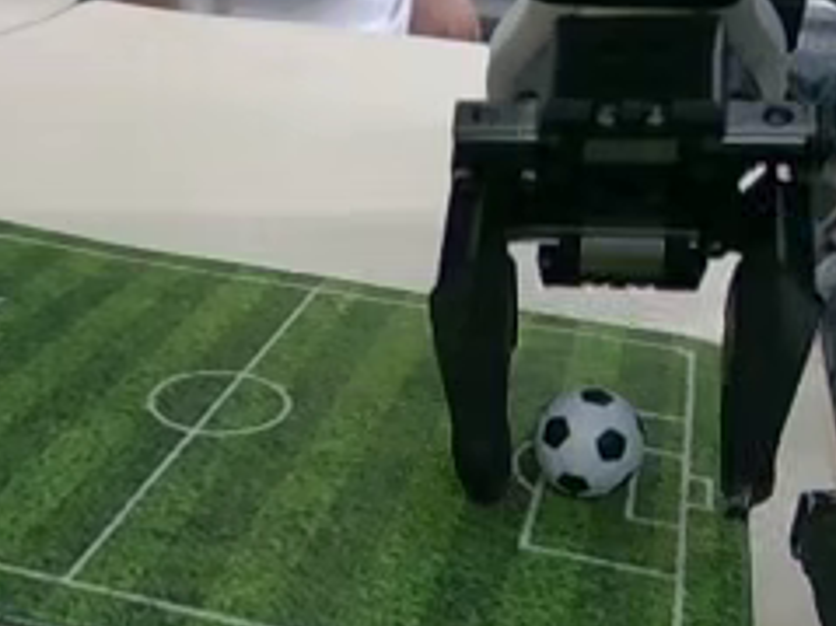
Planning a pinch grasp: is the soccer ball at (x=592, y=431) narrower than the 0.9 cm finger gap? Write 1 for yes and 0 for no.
0
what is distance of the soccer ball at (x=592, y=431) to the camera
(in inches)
11.2 in
